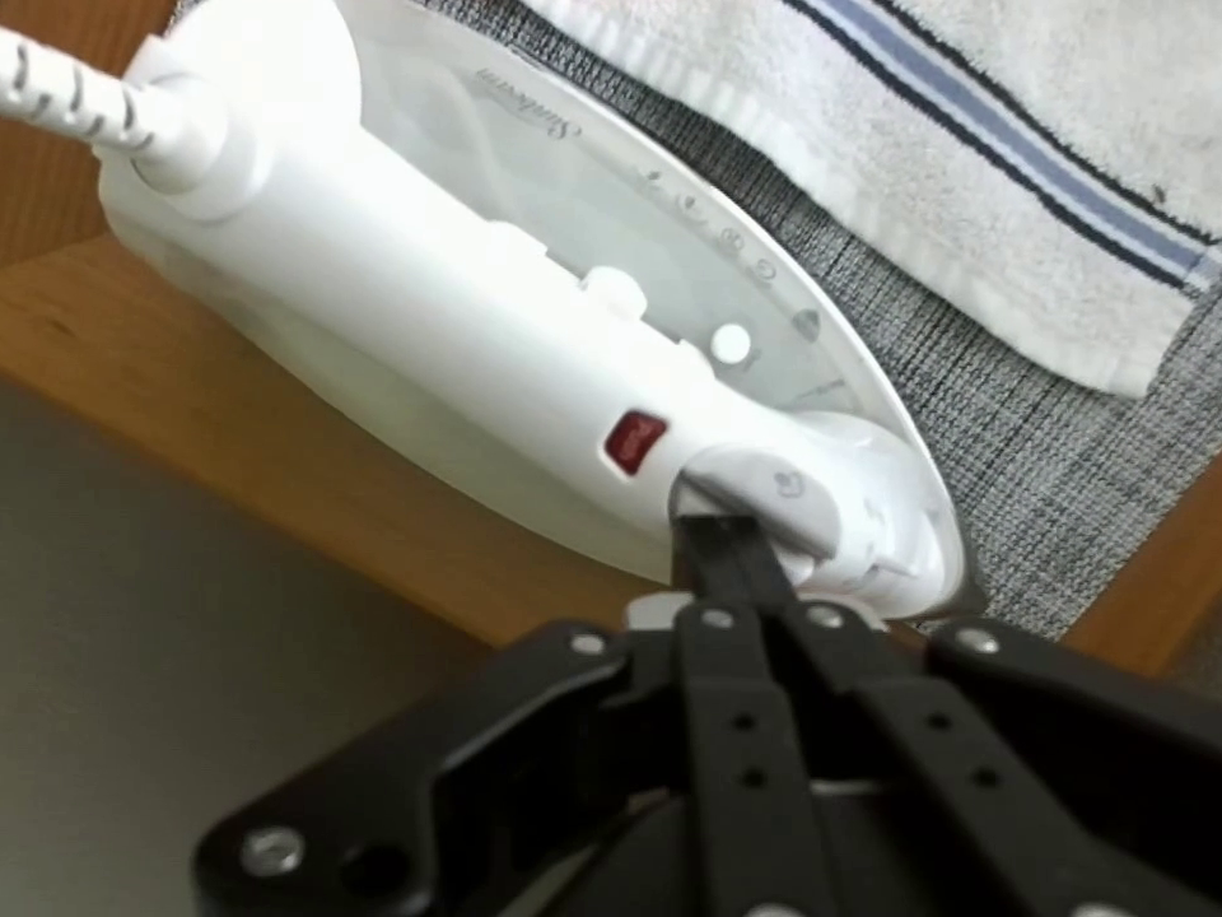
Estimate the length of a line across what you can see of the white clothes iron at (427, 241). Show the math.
Physical size ~ 10.5 cm
Edges: (321, 395), (547, 71)
Size in pixels = sqrt((547 - 321)**2 + (395 - 71)**2) = 395 px
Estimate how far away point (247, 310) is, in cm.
24.2
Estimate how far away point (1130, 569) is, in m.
0.29
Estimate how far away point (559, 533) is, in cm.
26.6
